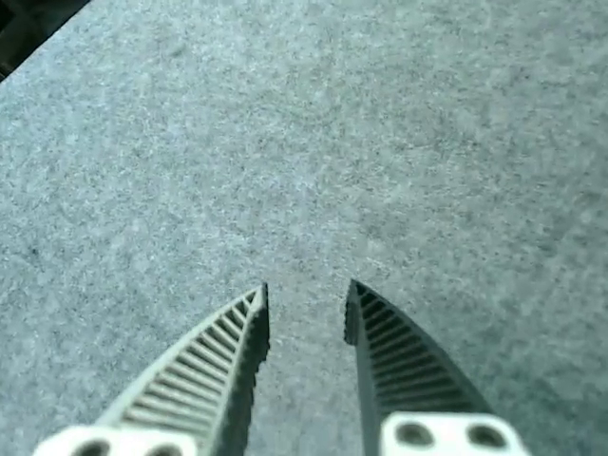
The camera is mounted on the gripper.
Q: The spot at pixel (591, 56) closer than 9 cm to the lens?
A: No.
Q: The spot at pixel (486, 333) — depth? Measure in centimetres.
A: 16.5 cm.
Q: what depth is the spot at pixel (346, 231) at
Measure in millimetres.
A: 199 mm.
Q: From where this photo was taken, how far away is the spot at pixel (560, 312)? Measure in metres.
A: 0.161 m.
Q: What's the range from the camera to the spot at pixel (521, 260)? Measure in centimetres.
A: 17.3 cm.
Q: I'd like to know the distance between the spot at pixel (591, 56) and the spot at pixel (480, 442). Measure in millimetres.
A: 204 mm.
